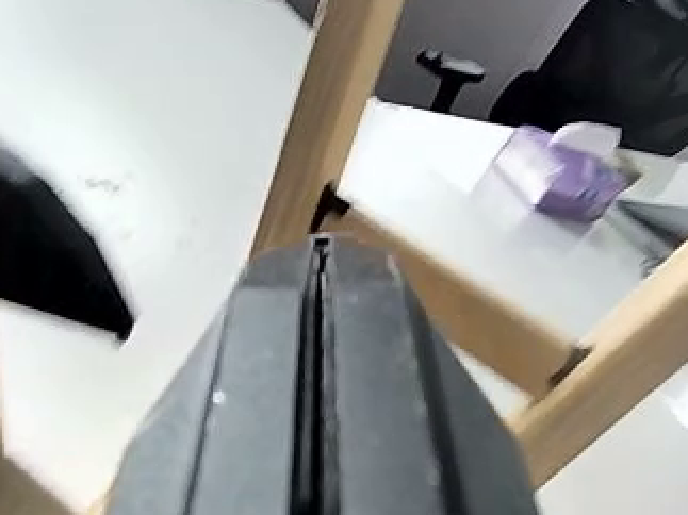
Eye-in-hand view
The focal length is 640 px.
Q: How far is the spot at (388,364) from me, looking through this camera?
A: roughly 7.0 cm
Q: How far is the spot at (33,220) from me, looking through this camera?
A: roughly 11.2 cm
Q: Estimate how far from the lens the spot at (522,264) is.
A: roughly 61.7 cm
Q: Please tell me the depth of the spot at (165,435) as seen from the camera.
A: roughly 6.6 cm
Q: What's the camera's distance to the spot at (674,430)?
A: roughly 50.7 cm
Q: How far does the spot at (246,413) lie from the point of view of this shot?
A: roughly 6.6 cm
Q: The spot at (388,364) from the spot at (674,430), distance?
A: roughly 51.6 cm
